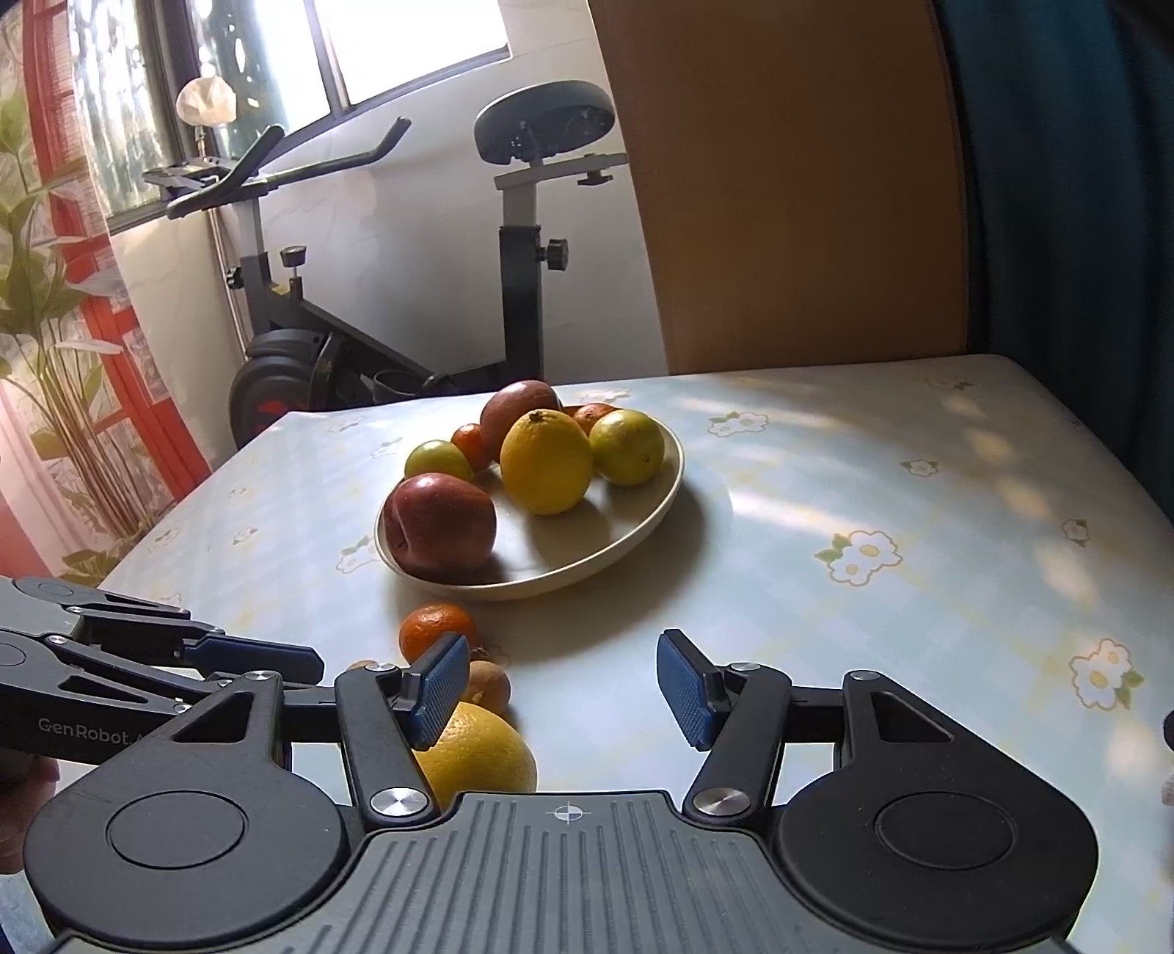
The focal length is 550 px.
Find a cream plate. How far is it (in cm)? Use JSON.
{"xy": [540, 555], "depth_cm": 30.8}
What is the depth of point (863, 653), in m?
0.203
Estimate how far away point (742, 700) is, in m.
0.086
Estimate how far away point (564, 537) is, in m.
0.315
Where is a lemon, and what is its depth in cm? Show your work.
Position in the image: (548, 468)
Edge pixels: (546, 409), (546, 515)
Span in the image = 515 - 409 = 106 px
Real span ≈ 6.1 cm
Depth = focal length · real span / span in the image = 550 · 6.1 / 106 = 31.7 cm
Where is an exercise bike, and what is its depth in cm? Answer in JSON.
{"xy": [307, 359], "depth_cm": 98.6}
